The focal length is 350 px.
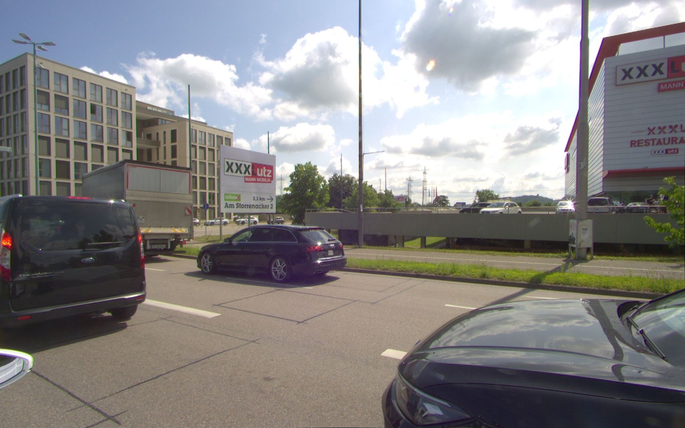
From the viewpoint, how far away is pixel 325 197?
1518 inches

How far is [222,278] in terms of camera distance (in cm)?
956

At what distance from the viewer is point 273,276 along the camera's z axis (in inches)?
347

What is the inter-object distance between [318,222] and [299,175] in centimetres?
1039

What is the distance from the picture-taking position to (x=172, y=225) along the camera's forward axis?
558 inches

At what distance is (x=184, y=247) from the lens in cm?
1664

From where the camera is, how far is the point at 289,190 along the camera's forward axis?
3993cm

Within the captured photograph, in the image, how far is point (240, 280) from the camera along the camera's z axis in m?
9.17

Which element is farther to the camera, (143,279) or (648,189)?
(648,189)

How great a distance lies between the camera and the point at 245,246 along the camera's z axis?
948 cm

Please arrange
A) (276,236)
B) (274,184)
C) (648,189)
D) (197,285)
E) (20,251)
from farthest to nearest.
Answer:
1. (648,189)
2. (274,184)
3. (276,236)
4. (197,285)
5. (20,251)

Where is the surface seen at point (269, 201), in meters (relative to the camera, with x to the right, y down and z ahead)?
(-5.47, -1.38, 26.16)

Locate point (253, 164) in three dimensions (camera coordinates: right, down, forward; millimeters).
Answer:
(-6342, -3825, 24850)

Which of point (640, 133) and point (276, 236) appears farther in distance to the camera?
point (640, 133)

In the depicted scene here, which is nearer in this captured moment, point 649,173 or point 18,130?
point 649,173

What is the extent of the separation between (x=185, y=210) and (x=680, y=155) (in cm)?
7064

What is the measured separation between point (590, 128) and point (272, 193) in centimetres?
2010

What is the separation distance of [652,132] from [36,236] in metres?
74.3

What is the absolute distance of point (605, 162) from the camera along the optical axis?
2290 inches

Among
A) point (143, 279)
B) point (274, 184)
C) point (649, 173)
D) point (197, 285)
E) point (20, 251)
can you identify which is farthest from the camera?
point (649, 173)

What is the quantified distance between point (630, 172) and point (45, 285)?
67.1 m

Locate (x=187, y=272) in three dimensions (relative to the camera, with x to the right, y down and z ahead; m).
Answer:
(-4.80, 1.54, 10.85)

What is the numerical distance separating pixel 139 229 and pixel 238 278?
4.46 meters
